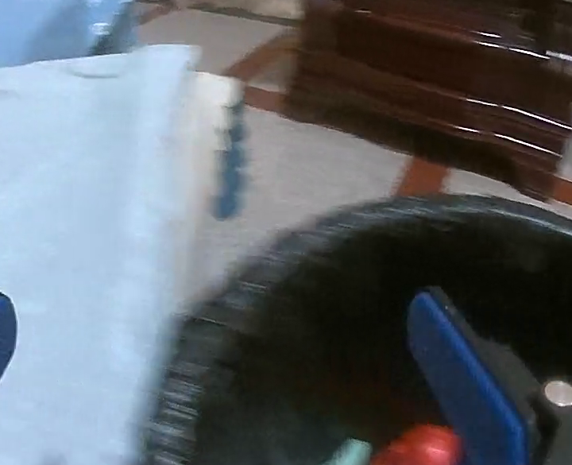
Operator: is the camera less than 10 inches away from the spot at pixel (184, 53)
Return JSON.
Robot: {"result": false}
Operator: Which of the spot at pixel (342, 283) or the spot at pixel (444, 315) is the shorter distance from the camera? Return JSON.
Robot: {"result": "spot at pixel (444, 315)"}
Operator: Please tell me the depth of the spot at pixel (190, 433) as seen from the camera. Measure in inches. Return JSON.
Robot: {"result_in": 7.7}
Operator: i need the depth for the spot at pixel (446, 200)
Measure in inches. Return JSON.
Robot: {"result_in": 12.6}
